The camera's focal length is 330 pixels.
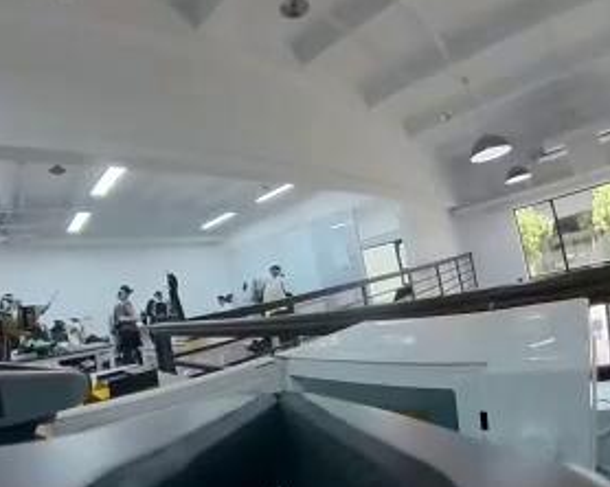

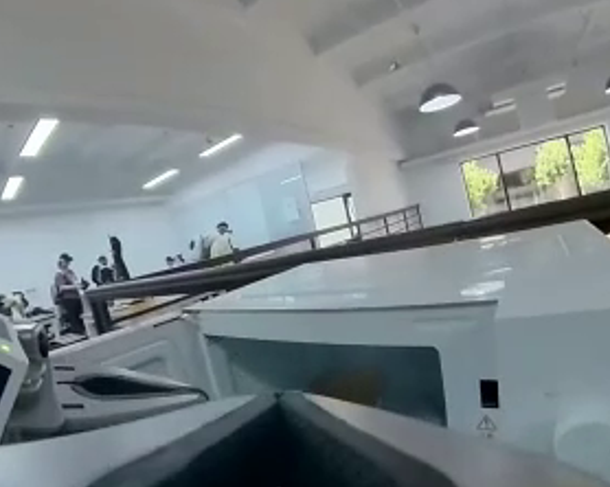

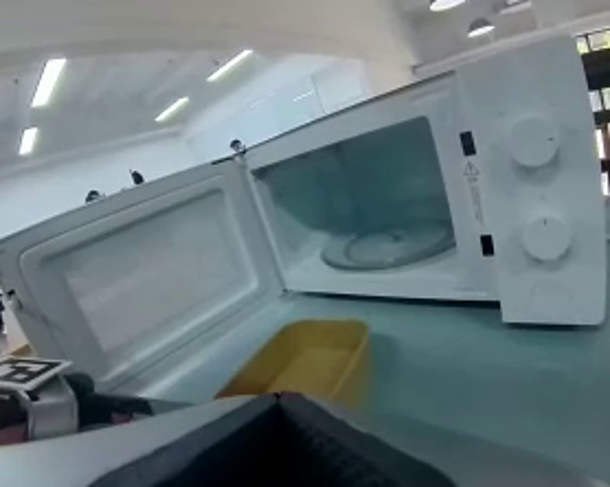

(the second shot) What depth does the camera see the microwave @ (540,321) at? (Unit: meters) 0.15 m
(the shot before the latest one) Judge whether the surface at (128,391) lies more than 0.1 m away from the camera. yes
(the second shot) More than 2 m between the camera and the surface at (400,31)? yes
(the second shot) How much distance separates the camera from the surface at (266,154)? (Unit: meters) 5.34 m
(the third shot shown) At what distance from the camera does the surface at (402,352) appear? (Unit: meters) 0.34 m
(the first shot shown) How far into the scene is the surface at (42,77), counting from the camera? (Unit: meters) 1.72 m
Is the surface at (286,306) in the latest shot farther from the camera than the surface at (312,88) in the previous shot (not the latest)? no
